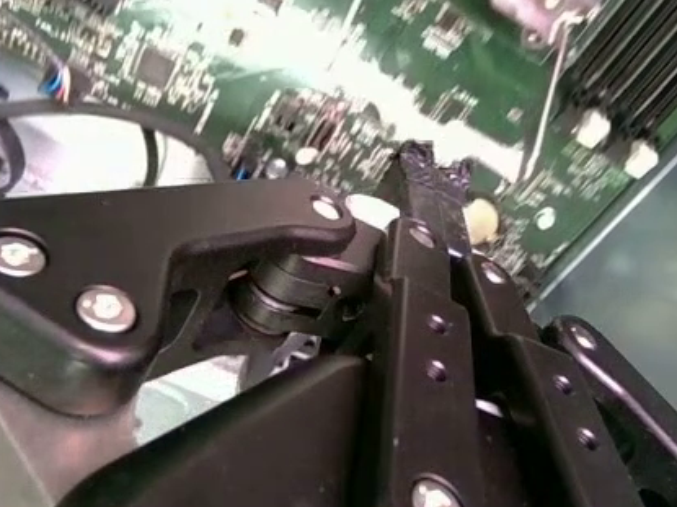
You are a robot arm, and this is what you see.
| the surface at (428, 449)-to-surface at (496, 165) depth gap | 6.3 in |
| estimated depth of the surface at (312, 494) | 2.6 in |
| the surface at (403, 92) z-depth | 8.5 in |
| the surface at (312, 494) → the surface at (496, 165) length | 7.1 in |
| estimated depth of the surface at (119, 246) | 3.2 in |
